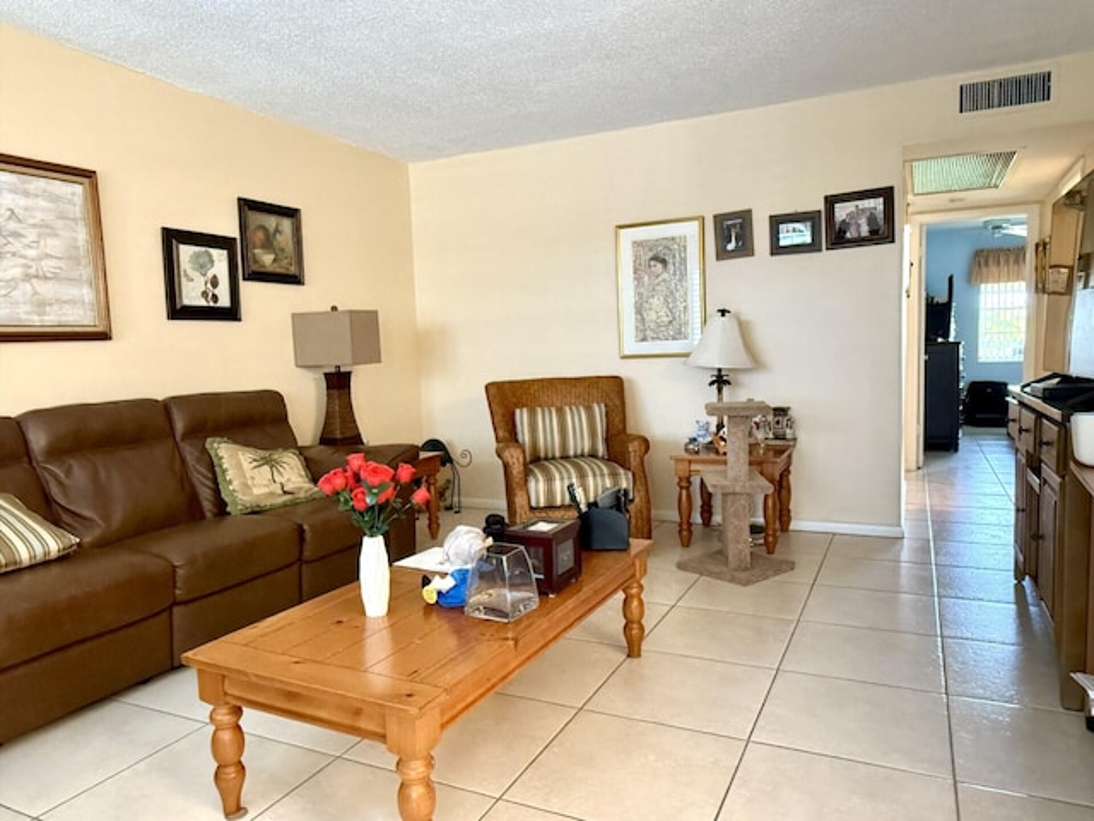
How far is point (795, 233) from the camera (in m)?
4.133
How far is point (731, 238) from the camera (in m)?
4.281
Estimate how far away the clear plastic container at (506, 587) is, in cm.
194.2
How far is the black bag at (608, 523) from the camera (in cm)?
253.9
